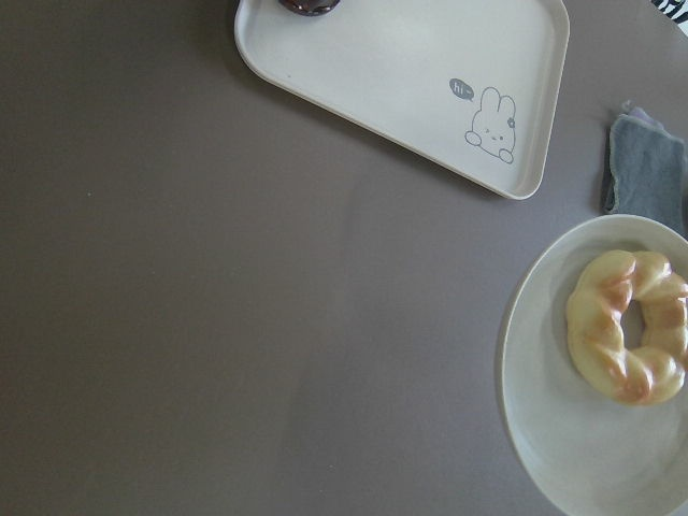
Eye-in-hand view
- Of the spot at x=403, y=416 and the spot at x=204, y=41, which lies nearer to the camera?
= spot at x=204, y=41
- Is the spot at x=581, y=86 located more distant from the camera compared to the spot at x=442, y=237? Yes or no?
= Yes.
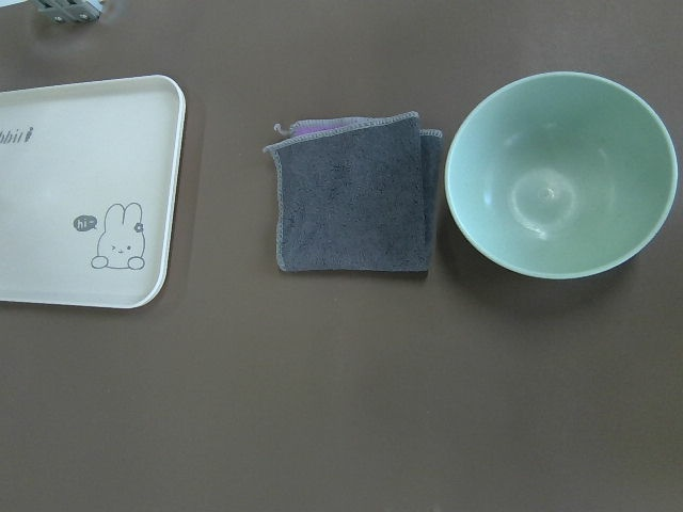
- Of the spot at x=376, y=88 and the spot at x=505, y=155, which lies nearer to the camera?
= spot at x=505, y=155
